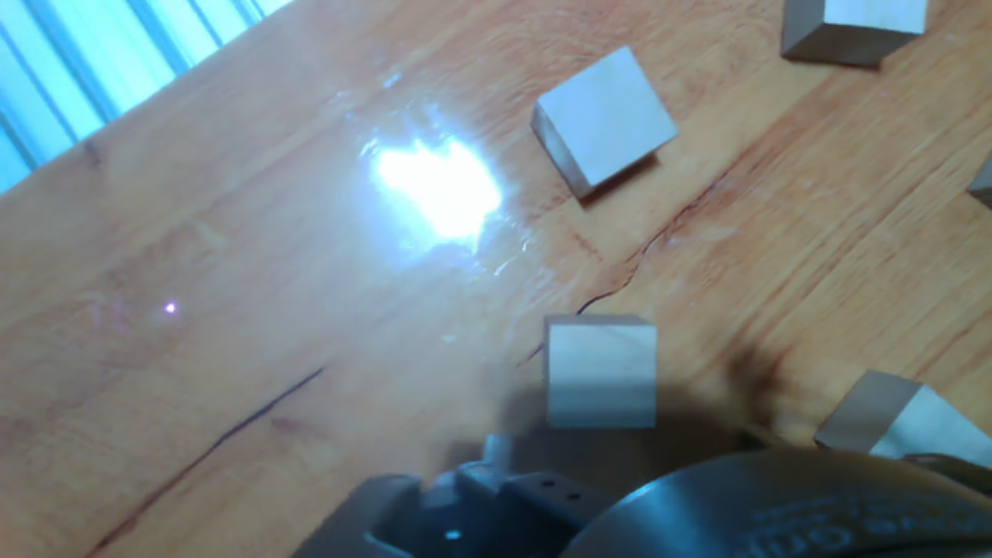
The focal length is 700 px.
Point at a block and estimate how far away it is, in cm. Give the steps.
Position in the image: (600, 121)
Edge pixels: (548, 155), (653, 91)
Apparent span = √((653 − 548)² + (155 − 91)²) = 123 px
Physical span ≈ 6.1 cm
Distance = focal length × physical span / apparent span = 700 × 6.1 / 123 = 34.7 cm
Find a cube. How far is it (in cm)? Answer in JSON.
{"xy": [845, 31], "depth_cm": 33.8}
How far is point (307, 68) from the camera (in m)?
0.370
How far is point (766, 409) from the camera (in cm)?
37.8
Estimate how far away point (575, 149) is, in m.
0.324
